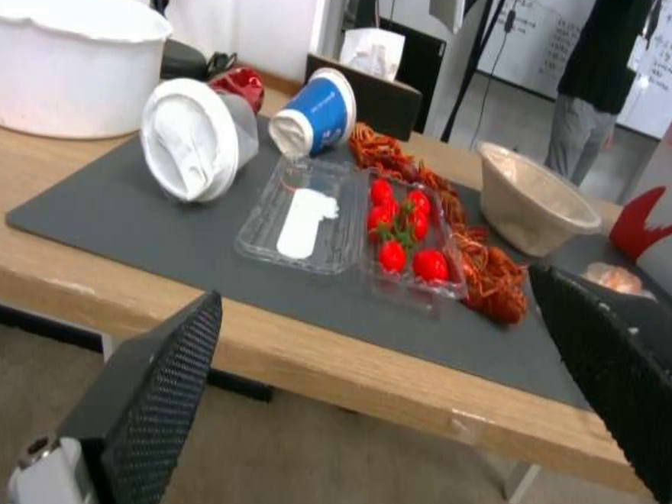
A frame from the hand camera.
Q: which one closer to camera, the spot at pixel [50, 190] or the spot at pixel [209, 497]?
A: The spot at pixel [50, 190] is nearer.
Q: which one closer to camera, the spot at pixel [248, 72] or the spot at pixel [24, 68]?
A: The spot at pixel [24, 68] is nearer.
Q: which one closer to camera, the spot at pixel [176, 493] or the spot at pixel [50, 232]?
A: The spot at pixel [50, 232] is nearer.
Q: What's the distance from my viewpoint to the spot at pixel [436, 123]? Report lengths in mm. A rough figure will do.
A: I'd say 2725mm.
